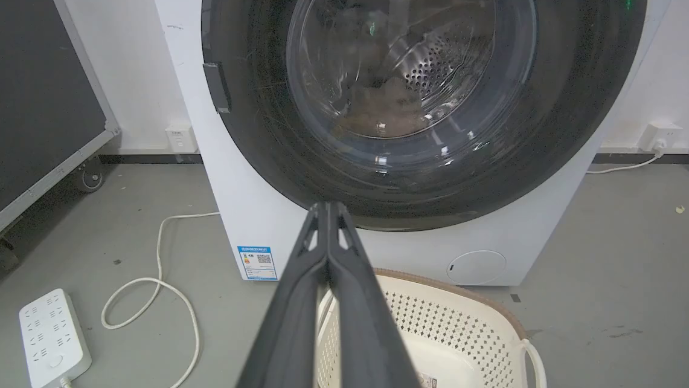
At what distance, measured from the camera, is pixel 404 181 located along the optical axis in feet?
1.492

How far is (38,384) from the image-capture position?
1.581ft

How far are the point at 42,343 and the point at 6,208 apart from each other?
375mm

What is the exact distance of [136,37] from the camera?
0.868 metres

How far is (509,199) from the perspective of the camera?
0.443 m

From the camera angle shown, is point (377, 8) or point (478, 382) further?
point (478, 382)

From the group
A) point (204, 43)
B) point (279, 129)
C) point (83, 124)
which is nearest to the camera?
point (204, 43)

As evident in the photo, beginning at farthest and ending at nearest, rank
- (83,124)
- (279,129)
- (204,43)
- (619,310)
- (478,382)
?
(83,124)
(619,310)
(478,382)
(279,129)
(204,43)

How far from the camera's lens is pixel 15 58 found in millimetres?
670

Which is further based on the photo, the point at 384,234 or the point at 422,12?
the point at 384,234

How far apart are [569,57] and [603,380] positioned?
567mm

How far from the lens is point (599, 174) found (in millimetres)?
1020

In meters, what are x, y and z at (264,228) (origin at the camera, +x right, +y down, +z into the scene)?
(-0.154, 0.068, 0.561)

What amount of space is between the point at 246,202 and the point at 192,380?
348mm

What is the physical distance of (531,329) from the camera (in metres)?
0.601

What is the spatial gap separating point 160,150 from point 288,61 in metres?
0.969

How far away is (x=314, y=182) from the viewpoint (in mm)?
456

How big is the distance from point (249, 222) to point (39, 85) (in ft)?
2.562

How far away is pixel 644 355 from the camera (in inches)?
21.77

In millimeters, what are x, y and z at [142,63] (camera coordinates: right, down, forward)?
(-661, -428, 914)

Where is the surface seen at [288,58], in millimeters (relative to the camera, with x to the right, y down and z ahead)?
(-75, -180, 386)

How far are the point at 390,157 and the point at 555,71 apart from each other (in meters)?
0.235

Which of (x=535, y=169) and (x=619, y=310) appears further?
(x=619, y=310)
